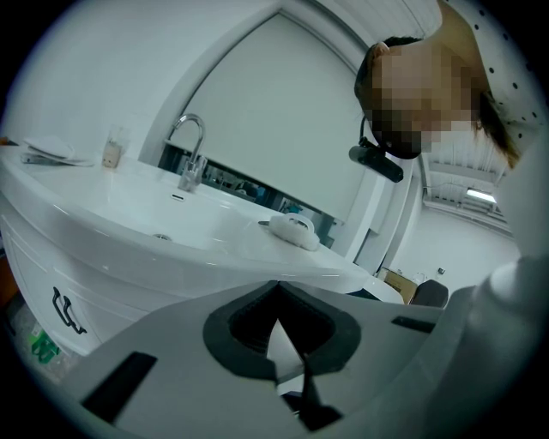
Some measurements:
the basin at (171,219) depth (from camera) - 398 millimetres
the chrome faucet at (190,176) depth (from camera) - 408 millimetres
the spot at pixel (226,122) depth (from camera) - 607 millimetres
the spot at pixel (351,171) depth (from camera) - 1046 millimetres
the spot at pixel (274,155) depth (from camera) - 767 millimetres
